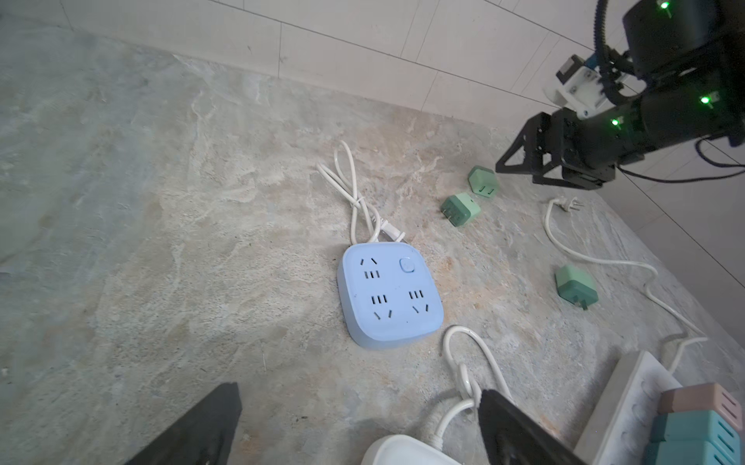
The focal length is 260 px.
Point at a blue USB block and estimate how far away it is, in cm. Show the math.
Location: (391, 304)
Opposite edges: (376, 242), (401, 344)
Size in the image = sqrt((401 - 376)^2 + (344 - 242)^2) = 105 px
Actual size: about 9.8 cm
Distance from the camera = focal length * actual size / size in the image = 260 * 9.8 / 105 = 24.3 cm
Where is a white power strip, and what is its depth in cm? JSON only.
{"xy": [614, 438], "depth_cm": 24.0}
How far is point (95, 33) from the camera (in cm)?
41.6
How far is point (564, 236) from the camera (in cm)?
47.8
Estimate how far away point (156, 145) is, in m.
0.307
